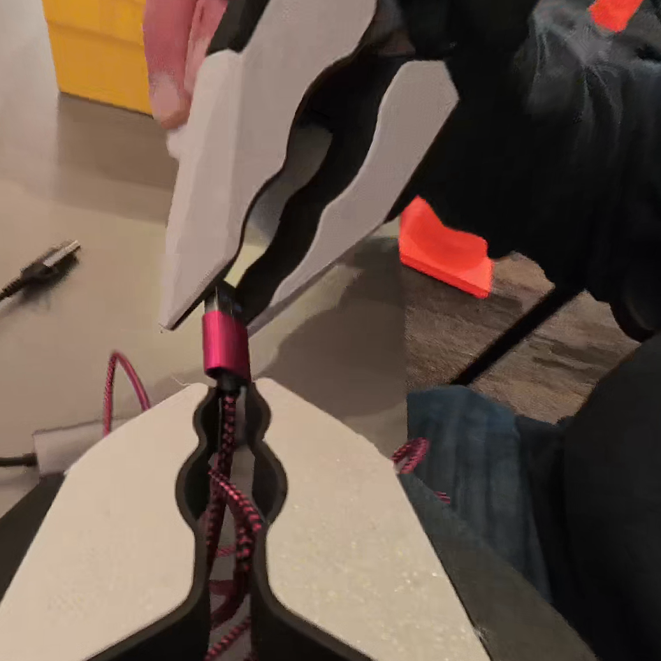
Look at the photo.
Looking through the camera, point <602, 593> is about 10.8 in away.
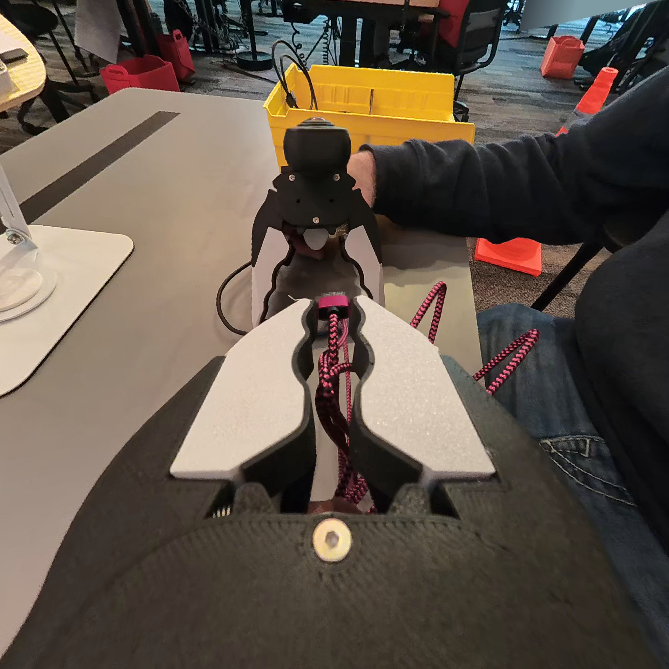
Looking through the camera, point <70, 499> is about 8.8 in away.
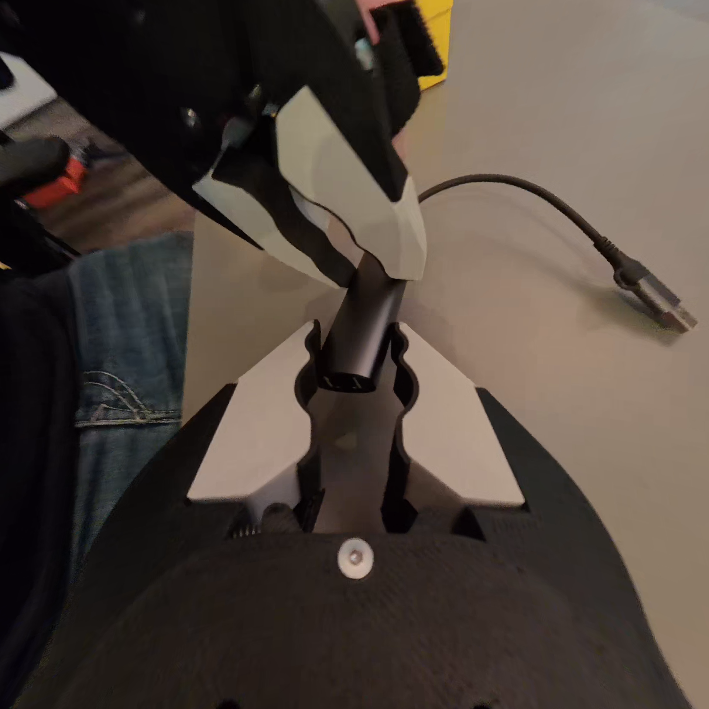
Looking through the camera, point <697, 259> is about 6.3 in away.
